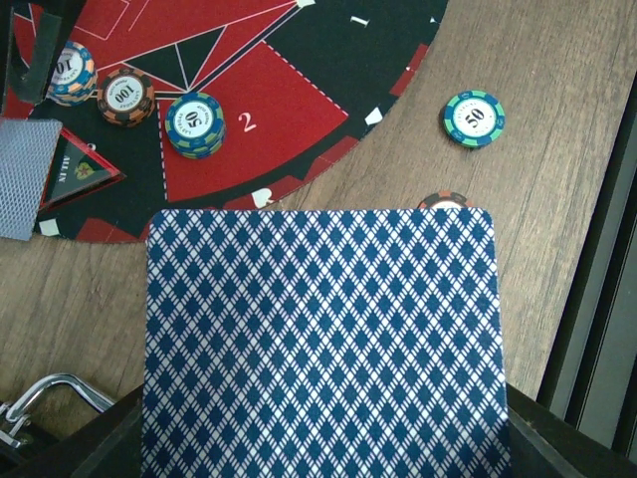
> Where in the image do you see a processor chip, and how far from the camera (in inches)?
I don't see any processor chip in this image.
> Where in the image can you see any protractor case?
I can't find the protractor case in this picture.
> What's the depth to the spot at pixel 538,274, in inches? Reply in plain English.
It's roughly 9.7in from the lens.
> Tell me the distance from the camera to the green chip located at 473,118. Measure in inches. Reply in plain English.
Somewhere near 10.2in.
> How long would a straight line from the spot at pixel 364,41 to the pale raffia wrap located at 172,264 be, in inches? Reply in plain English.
I can't answer that: there isn't a pale raffia wrap in the photo.
